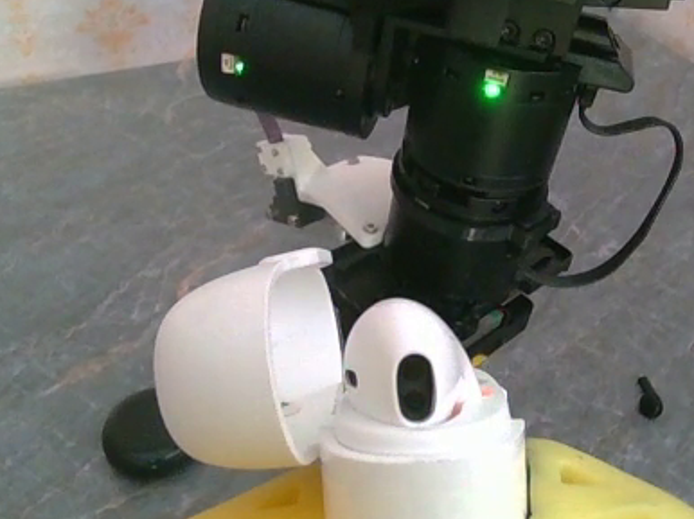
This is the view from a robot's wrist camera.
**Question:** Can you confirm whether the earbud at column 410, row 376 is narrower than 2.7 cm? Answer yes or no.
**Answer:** yes

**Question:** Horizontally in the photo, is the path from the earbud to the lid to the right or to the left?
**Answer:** left

